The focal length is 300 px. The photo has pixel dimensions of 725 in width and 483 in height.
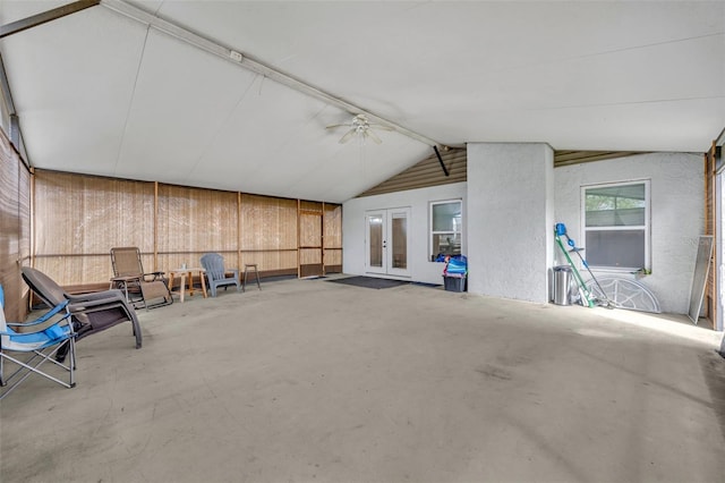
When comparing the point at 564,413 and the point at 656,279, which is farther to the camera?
the point at 656,279

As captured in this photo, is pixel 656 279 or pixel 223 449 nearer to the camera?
pixel 223 449

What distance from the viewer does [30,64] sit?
10.4ft

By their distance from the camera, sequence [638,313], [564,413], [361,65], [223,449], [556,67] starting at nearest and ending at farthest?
[223,449]
[564,413]
[556,67]
[361,65]
[638,313]

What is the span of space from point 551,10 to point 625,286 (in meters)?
4.94

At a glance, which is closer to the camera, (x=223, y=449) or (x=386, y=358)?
(x=223, y=449)

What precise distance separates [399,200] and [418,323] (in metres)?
5.05

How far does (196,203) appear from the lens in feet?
25.0

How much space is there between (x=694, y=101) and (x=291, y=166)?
21.1 feet

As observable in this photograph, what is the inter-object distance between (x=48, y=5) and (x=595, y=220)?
25.2 ft

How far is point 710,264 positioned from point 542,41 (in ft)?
13.2

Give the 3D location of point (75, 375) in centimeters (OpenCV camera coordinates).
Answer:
(-253, 118, 265)

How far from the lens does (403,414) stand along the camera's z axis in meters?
2.01

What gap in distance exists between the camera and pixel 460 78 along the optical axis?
3453mm

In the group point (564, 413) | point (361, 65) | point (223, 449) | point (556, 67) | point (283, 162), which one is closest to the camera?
point (223, 449)

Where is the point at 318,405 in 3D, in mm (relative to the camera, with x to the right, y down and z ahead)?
(-308, 1156, 2129)

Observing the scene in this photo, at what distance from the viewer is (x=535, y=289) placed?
18.2ft

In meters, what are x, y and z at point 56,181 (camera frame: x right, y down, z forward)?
(-5.98, -1.16, 5.89)

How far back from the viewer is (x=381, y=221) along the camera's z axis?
926cm

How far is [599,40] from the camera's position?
239 centimetres

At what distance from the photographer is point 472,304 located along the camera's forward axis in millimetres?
5441

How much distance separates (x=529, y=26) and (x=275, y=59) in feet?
8.89

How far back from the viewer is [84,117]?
4.24m
